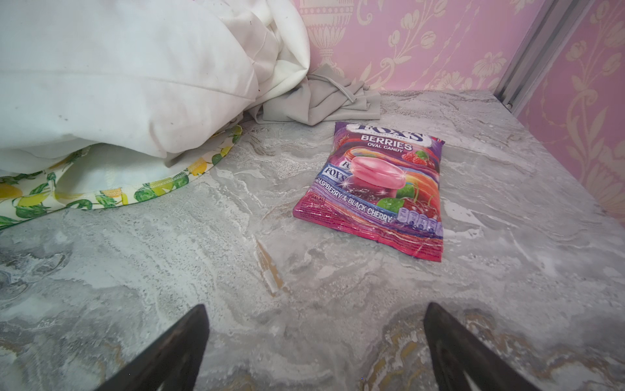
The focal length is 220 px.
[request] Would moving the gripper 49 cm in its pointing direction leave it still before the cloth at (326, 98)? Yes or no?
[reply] No.
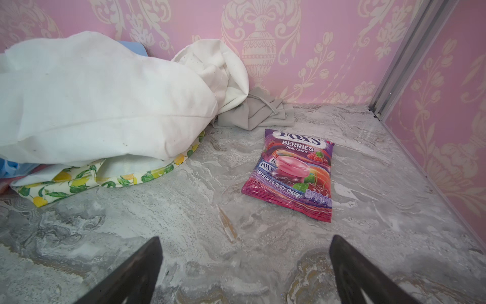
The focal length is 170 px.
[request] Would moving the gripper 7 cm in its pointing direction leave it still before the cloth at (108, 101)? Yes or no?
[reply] Yes.
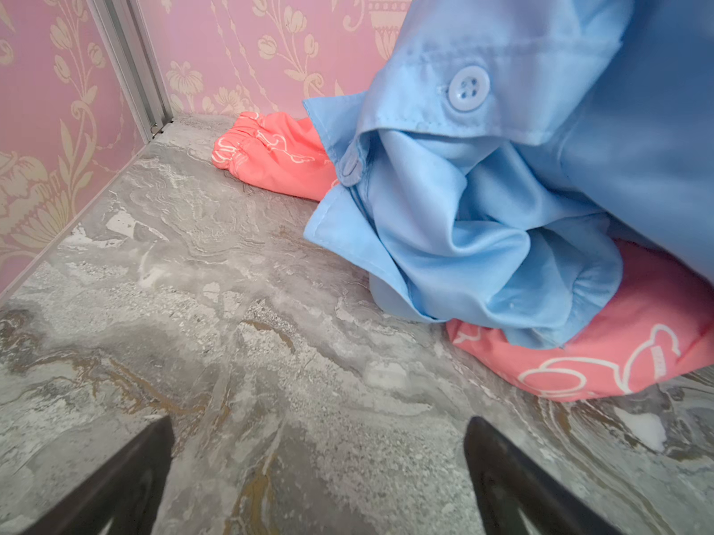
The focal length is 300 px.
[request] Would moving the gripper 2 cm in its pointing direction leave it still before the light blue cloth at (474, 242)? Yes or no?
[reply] Yes.
